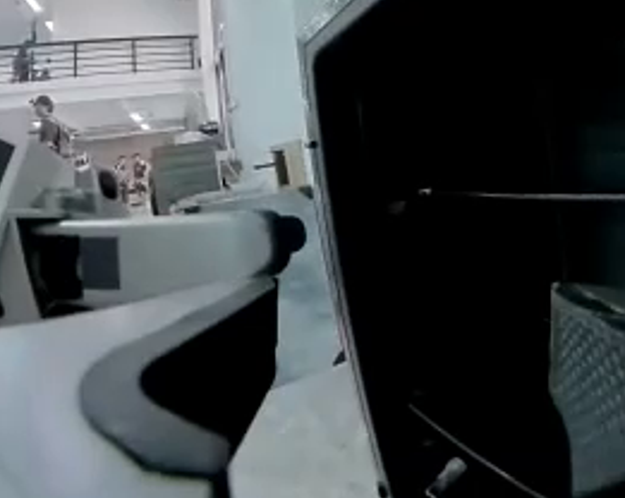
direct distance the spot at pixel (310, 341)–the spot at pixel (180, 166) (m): 1.65
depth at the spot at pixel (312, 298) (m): 1.58
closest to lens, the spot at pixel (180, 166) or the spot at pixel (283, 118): spot at pixel (283, 118)
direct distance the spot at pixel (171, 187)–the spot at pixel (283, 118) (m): 1.21
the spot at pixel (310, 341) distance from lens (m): 1.61
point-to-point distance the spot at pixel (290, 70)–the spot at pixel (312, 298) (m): 1.00
